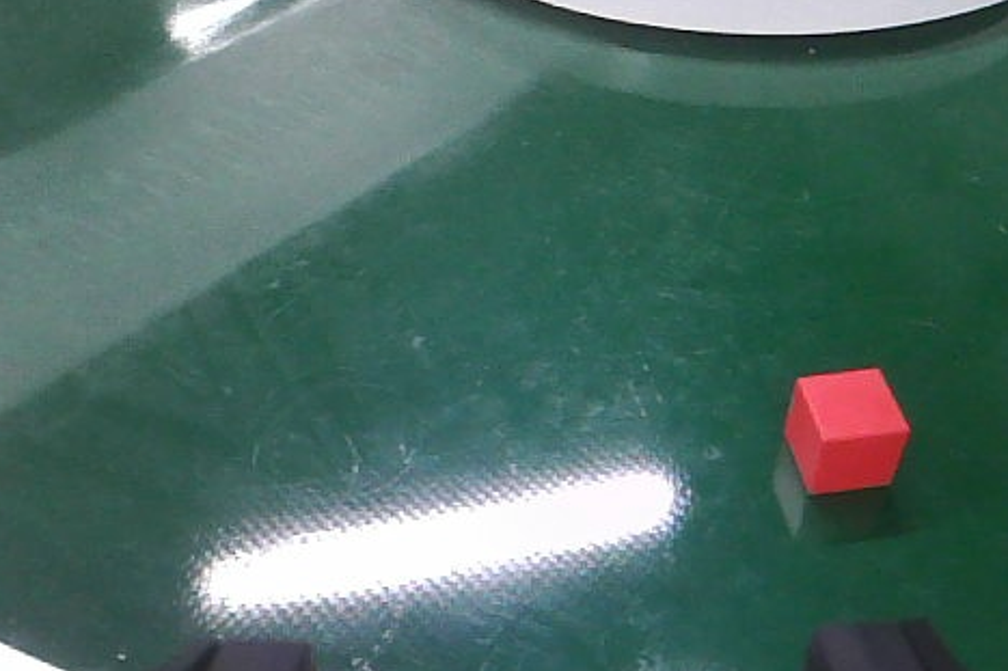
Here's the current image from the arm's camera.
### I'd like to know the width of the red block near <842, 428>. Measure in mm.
About 50 mm.

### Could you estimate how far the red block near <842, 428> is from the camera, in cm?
The camera is 41.4 cm from the red block near <842, 428>.

